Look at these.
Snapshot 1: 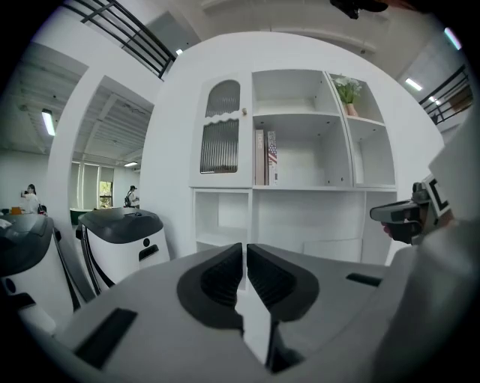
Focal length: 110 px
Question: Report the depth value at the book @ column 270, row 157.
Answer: 46.6cm

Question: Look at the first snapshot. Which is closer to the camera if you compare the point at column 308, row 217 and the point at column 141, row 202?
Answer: The point at column 308, row 217

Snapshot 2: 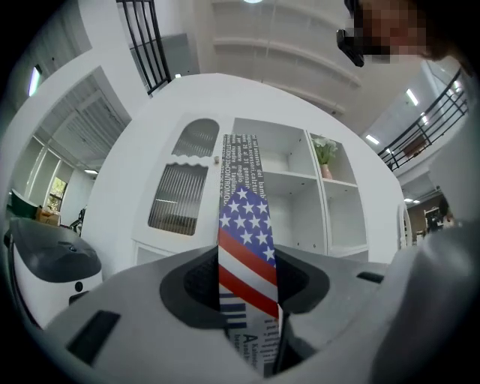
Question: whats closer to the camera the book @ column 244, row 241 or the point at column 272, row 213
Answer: The book @ column 244, row 241

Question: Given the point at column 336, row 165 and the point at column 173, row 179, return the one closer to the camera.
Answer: The point at column 173, row 179

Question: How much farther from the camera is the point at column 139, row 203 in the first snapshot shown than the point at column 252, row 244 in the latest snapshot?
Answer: 91.9cm

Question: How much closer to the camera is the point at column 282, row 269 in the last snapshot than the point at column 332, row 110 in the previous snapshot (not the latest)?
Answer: 31.0cm

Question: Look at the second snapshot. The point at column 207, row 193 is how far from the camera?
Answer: 35.7cm

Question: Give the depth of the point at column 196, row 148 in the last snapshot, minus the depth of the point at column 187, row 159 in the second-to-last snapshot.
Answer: -38.0cm

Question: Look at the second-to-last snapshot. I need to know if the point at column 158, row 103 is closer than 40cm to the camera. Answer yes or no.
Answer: No

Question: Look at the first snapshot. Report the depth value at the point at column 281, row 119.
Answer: 44.4cm

